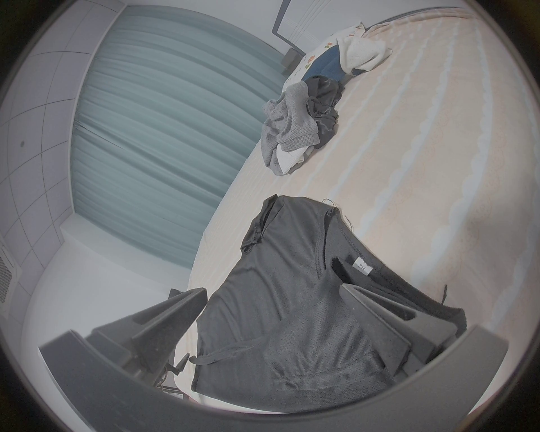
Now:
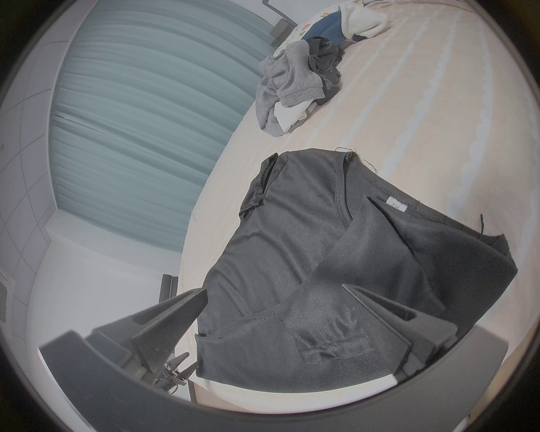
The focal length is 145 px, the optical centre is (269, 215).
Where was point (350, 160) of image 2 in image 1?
[331, 215]
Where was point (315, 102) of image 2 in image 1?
[311, 146]
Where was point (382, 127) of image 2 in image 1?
[365, 182]
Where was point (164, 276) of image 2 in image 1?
[172, 290]
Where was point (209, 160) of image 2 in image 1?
[223, 183]
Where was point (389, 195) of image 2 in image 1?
[358, 255]
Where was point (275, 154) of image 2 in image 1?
[275, 196]
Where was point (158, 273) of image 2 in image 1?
[166, 286]
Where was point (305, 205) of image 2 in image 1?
[292, 252]
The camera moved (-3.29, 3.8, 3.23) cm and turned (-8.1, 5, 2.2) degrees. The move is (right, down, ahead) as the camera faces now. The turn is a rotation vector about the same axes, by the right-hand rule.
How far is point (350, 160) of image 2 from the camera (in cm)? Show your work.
In image 1: (331, 215)
Lens distortion: too large to triangulate
Estimated depth ≈ 16.2 cm
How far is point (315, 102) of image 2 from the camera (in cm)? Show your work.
In image 1: (311, 146)
Lens distortion: too large to triangulate
Estimated depth ≈ 25.5 cm
